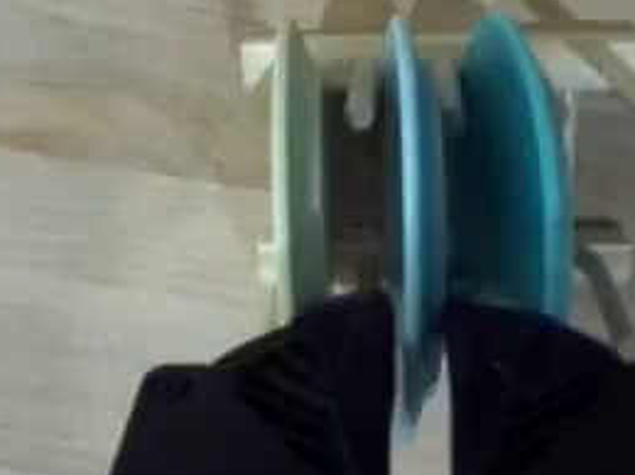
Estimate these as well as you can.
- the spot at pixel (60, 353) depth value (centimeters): 34.8
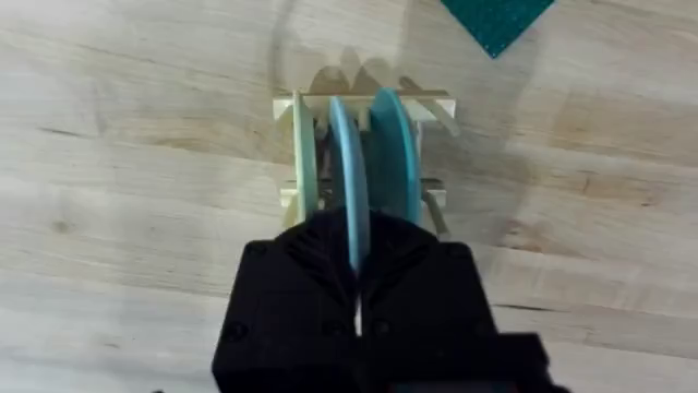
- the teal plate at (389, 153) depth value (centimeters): 21.6
